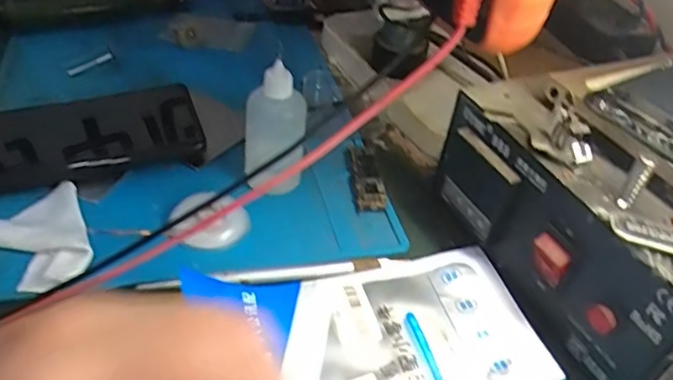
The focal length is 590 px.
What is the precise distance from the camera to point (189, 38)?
0.47 metres

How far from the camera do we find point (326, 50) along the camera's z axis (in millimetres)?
501

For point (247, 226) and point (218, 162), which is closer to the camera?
point (247, 226)

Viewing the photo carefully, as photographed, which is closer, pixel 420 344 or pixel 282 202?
pixel 420 344

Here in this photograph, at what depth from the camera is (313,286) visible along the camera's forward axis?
12.32 inches

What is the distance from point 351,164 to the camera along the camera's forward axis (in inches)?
15.36

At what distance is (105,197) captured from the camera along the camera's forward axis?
34.6 centimetres

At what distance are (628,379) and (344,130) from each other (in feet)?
0.55

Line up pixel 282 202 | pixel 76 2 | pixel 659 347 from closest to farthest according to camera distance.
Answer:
pixel 659 347, pixel 282 202, pixel 76 2

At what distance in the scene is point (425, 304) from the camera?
0.31 m

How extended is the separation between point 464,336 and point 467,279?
37mm

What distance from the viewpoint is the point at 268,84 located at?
325 mm

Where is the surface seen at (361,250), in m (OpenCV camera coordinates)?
(0.014, 0.035, 0.337)

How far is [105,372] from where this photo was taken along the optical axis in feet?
0.42

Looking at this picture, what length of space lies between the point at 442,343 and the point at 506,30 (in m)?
0.15

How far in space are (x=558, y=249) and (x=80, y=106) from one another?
1.033ft

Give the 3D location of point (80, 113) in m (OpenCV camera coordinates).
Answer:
(-0.176, -0.052, 0.406)

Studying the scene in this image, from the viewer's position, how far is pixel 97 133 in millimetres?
437

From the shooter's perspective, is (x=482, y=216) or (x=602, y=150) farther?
(x=482, y=216)

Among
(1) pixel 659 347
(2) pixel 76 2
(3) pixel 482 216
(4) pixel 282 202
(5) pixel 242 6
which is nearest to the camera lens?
(1) pixel 659 347

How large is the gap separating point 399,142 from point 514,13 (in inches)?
7.52

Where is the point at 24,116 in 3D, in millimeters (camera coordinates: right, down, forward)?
(-204, -48, 386)

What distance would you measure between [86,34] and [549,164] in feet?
1.17
